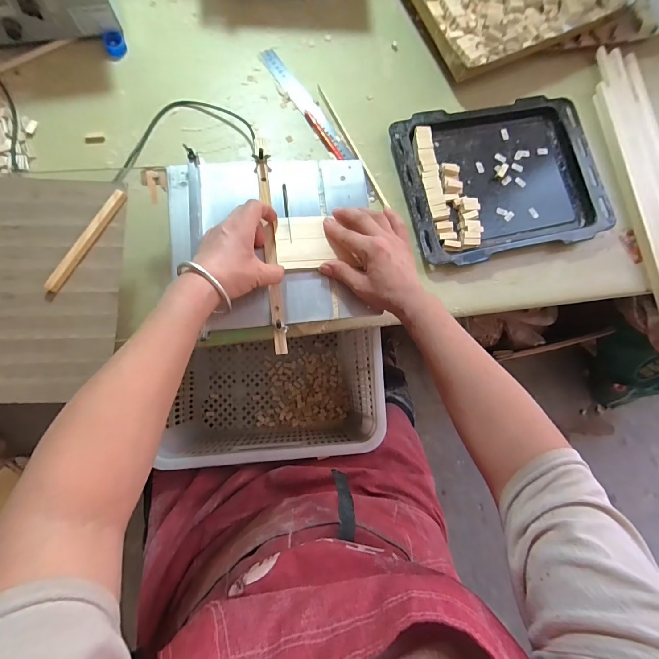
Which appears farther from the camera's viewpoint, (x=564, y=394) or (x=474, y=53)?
(x=564, y=394)

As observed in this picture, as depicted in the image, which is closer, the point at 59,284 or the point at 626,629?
the point at 626,629

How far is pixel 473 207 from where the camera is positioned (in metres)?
0.590

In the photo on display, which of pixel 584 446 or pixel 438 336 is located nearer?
pixel 438 336

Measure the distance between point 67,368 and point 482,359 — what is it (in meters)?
0.469

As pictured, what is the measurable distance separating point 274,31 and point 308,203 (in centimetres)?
39.1

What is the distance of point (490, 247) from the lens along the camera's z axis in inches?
23.61

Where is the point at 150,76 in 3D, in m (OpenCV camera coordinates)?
(-0.299, -0.421, 0.585)

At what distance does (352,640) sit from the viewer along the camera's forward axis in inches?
8.27

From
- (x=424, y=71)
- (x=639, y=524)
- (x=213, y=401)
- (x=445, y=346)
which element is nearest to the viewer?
(x=445, y=346)

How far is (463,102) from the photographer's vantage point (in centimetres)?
63.1

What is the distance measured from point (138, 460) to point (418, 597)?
0.742 ft

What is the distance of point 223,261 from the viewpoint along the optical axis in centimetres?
36.7

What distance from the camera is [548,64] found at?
677 millimetres

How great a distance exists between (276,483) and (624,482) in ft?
4.616

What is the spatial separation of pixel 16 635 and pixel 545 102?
36.15 inches

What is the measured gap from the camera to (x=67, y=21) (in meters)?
0.545

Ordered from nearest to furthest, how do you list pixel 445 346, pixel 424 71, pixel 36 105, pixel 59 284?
pixel 445 346, pixel 59 284, pixel 36 105, pixel 424 71

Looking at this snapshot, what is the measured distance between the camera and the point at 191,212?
0.446 m

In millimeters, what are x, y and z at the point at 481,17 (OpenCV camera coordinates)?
(270, -554, 623)

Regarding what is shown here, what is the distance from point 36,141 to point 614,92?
100.4cm

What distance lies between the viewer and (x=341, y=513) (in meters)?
0.411

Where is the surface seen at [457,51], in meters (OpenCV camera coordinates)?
(0.219, -0.475, 0.600)
